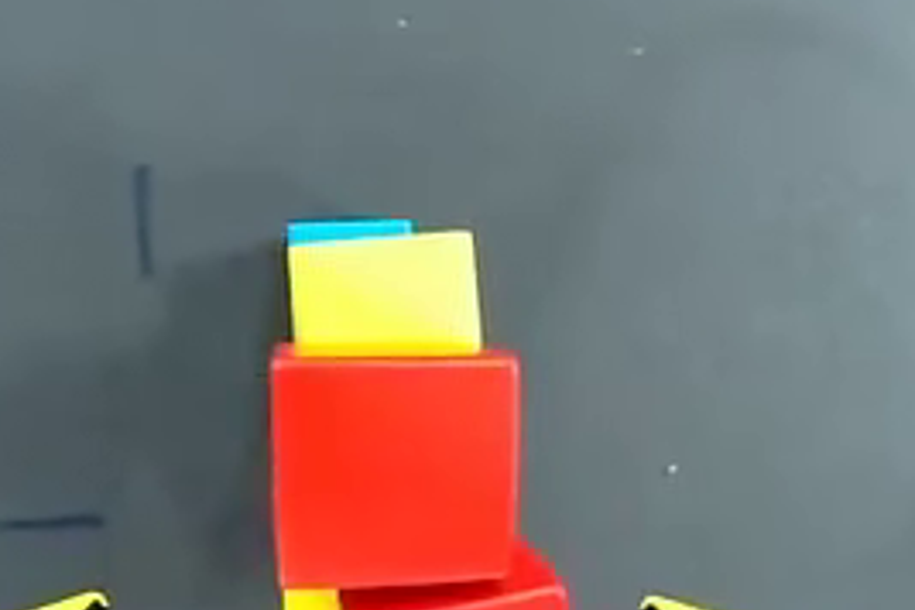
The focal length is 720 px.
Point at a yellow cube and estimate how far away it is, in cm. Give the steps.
Pixel: (371, 296)
Edge pixels: (293, 294), (478, 294)
Apparent span = 478 − 293 = 185 px
Real span ≈ 3.0 cm
Distance from the camera = focal length × real span / apparent span = 720 × 3.0 / 185 = 11.7 cm
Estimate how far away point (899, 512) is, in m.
0.23
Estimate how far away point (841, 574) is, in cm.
23.1
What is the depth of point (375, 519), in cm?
8.9
